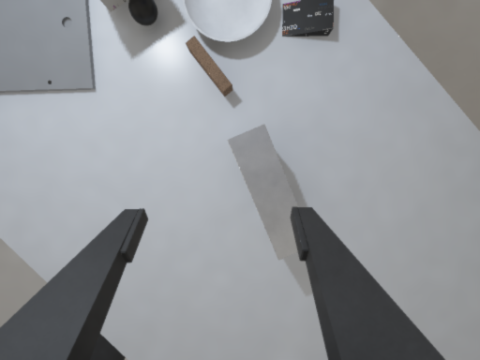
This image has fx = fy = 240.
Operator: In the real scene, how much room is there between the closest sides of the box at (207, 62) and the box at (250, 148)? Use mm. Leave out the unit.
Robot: 76
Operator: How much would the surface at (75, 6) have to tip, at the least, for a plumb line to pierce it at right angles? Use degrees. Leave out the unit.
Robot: 0
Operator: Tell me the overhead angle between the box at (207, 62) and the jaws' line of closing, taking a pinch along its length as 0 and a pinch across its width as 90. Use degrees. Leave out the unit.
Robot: 52
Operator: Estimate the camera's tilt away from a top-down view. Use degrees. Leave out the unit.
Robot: 5
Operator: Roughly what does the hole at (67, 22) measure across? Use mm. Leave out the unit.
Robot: 17
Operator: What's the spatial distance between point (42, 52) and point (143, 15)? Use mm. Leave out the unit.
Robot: 187
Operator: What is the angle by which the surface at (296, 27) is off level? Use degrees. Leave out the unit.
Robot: 16
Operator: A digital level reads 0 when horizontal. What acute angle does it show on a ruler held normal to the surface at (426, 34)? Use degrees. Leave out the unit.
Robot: 0
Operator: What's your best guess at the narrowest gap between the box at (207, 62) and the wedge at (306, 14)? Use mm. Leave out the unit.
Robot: 118
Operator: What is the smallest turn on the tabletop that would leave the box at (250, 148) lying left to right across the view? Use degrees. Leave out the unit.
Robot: 67
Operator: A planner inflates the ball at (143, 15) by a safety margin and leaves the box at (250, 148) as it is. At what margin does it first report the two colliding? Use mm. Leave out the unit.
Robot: 227
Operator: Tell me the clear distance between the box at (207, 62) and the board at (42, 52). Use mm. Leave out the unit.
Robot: 164
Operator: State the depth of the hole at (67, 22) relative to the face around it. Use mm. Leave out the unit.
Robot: 5
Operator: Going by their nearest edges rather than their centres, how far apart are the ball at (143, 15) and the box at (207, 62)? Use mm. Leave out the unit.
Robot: 65
